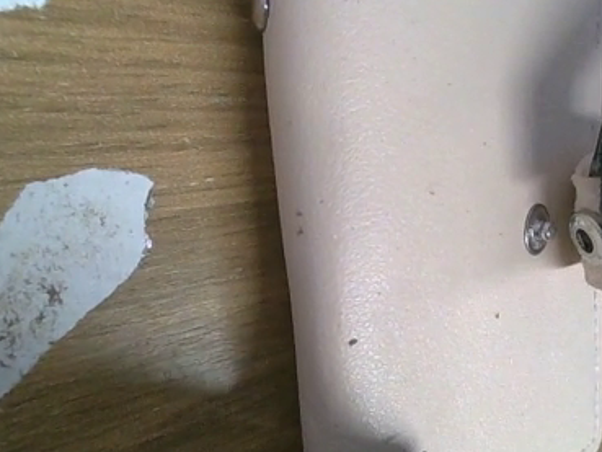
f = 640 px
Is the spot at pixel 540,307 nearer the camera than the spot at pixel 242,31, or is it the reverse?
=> spot at pixel 242,31
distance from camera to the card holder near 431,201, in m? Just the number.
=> 0.092
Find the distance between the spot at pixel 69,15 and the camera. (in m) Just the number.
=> 0.075
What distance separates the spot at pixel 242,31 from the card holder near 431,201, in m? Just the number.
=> 0.035
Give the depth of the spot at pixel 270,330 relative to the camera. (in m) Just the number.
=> 0.094
